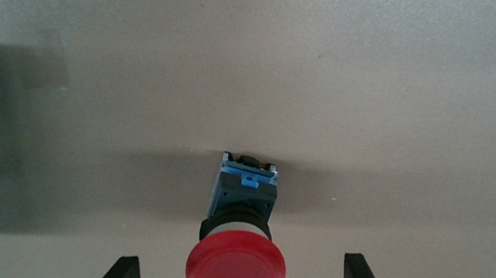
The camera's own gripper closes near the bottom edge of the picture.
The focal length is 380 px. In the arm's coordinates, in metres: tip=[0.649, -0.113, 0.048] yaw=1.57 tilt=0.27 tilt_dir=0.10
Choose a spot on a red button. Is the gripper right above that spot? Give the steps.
Red button: pixel (236, 274)
Where the gripper would land: (243, 266)
Offset right in the picture ≈ -0.001 m
Offset up in the picture ≈ 0.014 m (as if seen from straight overhead; perspective puts the point's pixel below the landing spot)
Picture right, in the arm's axes = (cos(yaw), sin(yaw)) = (cos(1.57), sin(1.57)) = (0.001, 1.000)
Picture up, in the arm's axes = (-sin(yaw), cos(yaw)) = (-1.000, 0.001)
Move = offset right × picture right + offset up × picture up = -0.001 × (0.001, 1.000) + 0.014 × (-1.000, 0.001) = (-0.014, -0.001) m
Goal = tip + move = (0.649, -0.113) + (-0.014, -0.001) = (0.635, -0.114) m
Distance to move = √((-0.014)² + (-0.001)²) = 0.014 m
Lined up (within 0.02 m)? 0.014 < 0.02, so yes
